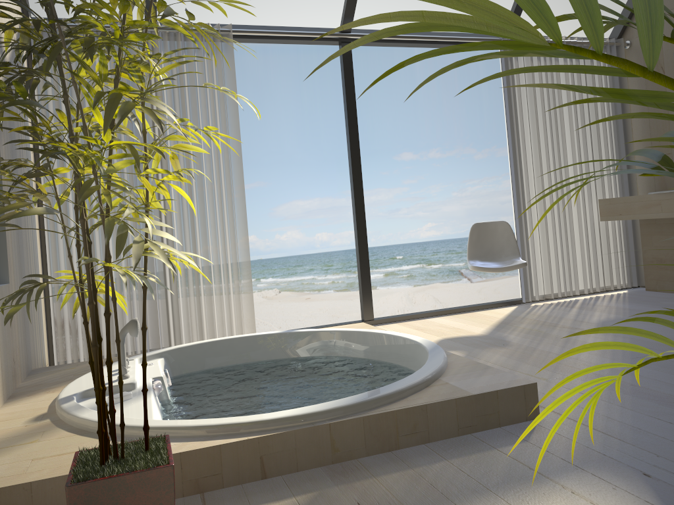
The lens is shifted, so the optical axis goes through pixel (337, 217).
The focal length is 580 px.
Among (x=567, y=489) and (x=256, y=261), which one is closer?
(x=567, y=489)

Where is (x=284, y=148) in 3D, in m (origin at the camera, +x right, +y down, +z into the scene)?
(-1.30, -1.71, 14.52)

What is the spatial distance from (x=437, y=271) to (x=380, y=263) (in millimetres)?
1469

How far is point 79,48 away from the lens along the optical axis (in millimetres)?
1361

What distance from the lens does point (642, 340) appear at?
305cm

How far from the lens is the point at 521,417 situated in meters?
1.99

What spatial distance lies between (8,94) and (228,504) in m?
1.15

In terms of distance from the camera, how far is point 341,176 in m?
14.7

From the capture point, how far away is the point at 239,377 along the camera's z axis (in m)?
2.88

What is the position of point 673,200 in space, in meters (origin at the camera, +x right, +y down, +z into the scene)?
(2.30, -0.12, 3.99)

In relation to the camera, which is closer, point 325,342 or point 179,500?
point 179,500

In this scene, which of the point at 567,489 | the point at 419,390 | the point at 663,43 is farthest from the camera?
the point at 663,43

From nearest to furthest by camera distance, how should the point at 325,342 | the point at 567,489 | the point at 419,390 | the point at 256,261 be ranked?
the point at 567,489, the point at 419,390, the point at 325,342, the point at 256,261

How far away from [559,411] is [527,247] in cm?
259

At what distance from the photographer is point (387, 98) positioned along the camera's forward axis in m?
14.9

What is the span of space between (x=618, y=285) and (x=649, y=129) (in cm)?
130

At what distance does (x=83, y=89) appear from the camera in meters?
1.10

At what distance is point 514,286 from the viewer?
48.7 feet

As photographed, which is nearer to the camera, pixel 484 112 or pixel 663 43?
pixel 663 43

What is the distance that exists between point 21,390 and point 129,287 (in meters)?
1.07

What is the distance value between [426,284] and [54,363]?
39.6 feet

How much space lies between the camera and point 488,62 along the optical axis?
15.0 metres

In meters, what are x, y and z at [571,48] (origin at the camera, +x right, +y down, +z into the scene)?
(0.15, -0.11, 0.38)
